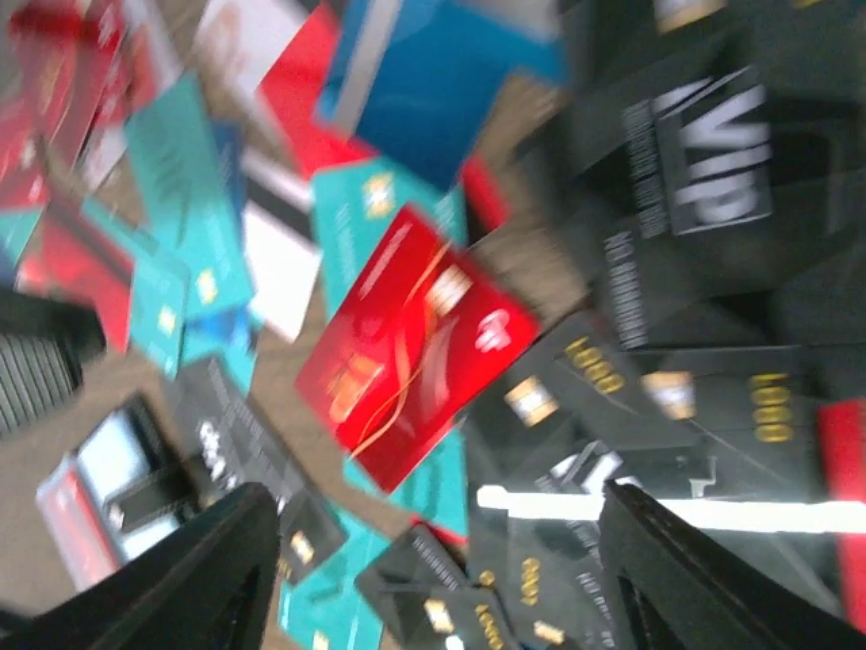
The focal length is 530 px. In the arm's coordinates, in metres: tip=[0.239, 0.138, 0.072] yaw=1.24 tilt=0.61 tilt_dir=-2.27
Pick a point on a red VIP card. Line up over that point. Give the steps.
Red VIP card: pixel (422, 332)
Spot straight below the gripper: (552, 414)
Error right in the image ≈ -0.042 m
Error up in the image ≈ 0.017 m
Image right, in the arm's axes = (cos(yaw), sin(yaw)) = (cos(1.24), sin(1.24)) = (0.325, 0.946)
Image up, in the arm's axes = (-sin(yaw), cos(yaw)) = (-0.946, 0.325)
Move = error right × image right + error up × image up = -0.042 × (0.325, 0.946) + 0.017 × (-0.946, 0.325) = (-0.030, -0.034) m
Target = tip + move = (0.239, 0.138) + (-0.030, -0.034) = (0.209, 0.104) m
Length of the move = √((-0.030)² + (-0.034)²) = 0.045 m
Lined up before the move (within 0.02 m)? 0.045 ≥ 0.02, so no
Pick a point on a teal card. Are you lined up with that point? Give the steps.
Teal card: pixel (169, 136)
Spot straight below the gripper: (552, 414)
Error right in the image ≈ -0.160 m
Error up in the image ≈ 0.080 m
Image right, in the arm's axes = (cos(yaw), sin(yaw)) = (cos(1.24), sin(1.24)) = (0.325, 0.946)
Image up, in the arm's axes = (-sin(yaw), cos(yaw)) = (-0.946, 0.325)
Move = error right × image right + error up × image up = -0.160 × (0.325, 0.946) + 0.080 × (-0.946, 0.325) = (-0.128, -0.125) m
Target = tip + move = (0.239, 0.138) + (-0.128, -0.125) = (0.111, 0.013) m
Length of the move = √((-0.128)² + (-0.125)²) = 0.179 m
Lined up (within 0.02 m)? 0.179 ≥ 0.02, so no
